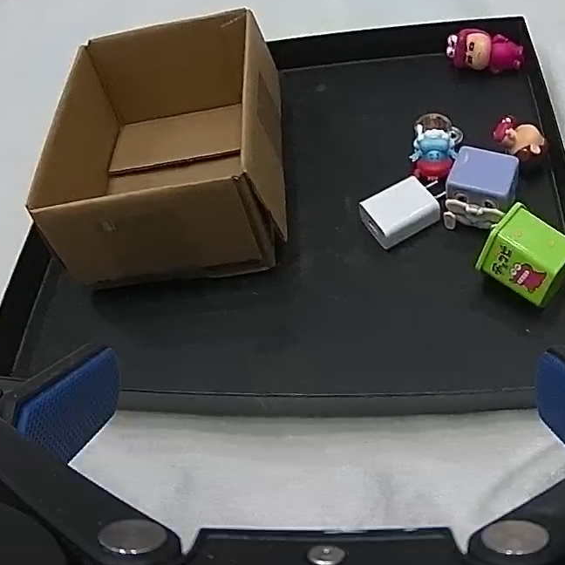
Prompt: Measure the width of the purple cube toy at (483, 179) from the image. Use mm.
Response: About 44 mm.

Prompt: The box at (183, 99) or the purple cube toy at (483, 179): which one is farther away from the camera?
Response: The box.

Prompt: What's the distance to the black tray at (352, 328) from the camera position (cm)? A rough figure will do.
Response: About 41 cm.

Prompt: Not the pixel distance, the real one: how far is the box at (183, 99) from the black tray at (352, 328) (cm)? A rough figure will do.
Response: About 25 cm.

